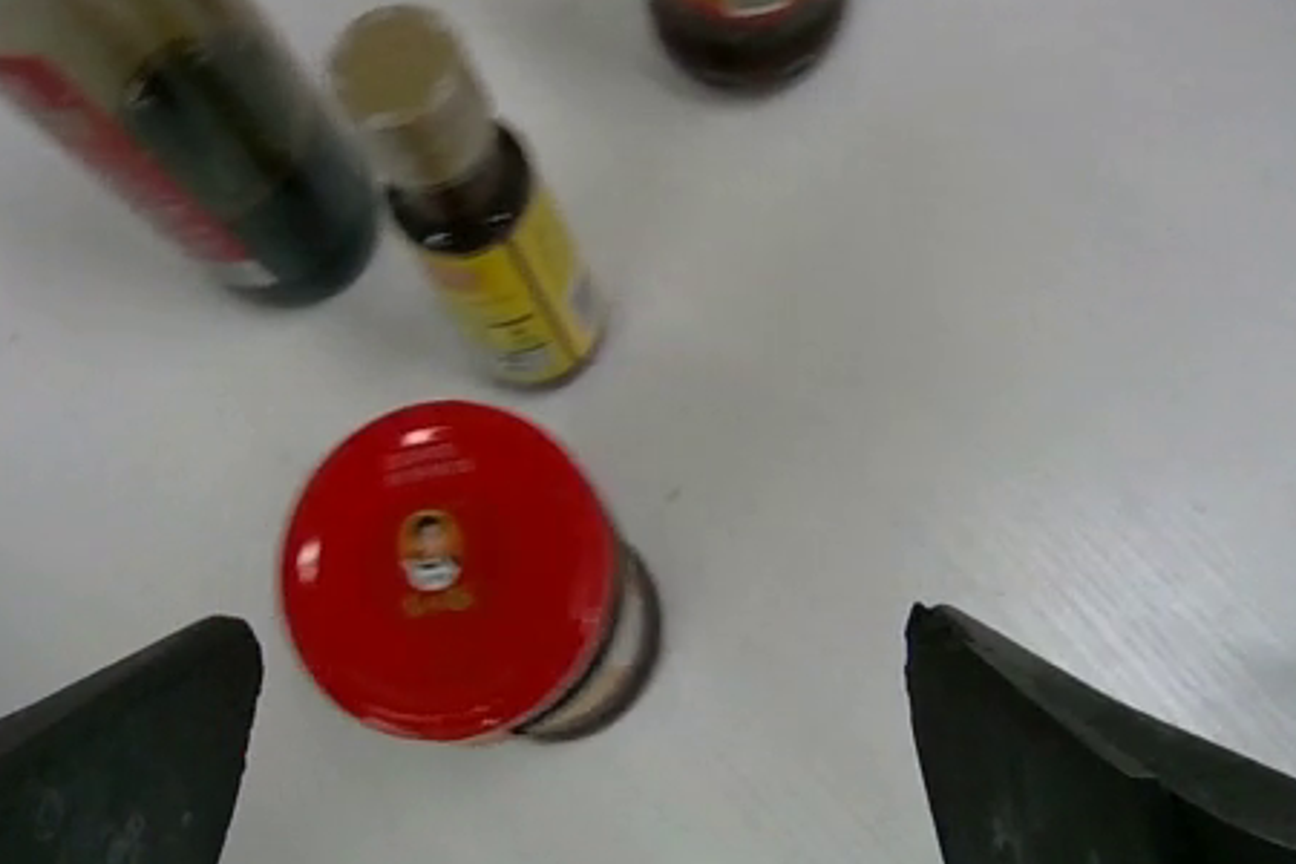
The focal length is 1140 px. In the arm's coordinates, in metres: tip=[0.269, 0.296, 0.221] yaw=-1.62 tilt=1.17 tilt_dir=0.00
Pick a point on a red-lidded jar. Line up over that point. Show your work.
Red-lidded jar: at (470, 603)
Where the gripper would land: (681, 743)
Error right in the picture ≈ -0.030 m
Error up in the picture ≈ 0.017 m
Picture right, in the arm's axes = (cos(yaw), sin(yaw)) = (cos(-1.62), sin(-1.62)) = (-0.049, -0.999)
Picture up, in the arm's axes = (-sin(yaw), cos(yaw)) = (0.999, -0.049)
Move = error right · picture right + error up · picture up = -0.030 · (-0.049, -0.999) + 0.017 · (0.999, -0.049) = (0.018, 0.029) m
New position = tip + move = (0.269, 0.296) + (0.018, 0.029) = (0.287, 0.325) m
Distance to move = √(0.018² + 0.029²) = 0.034 m
Lined up to begin with (within 0.02 m)? 0.034 ≥ 0.02, so no
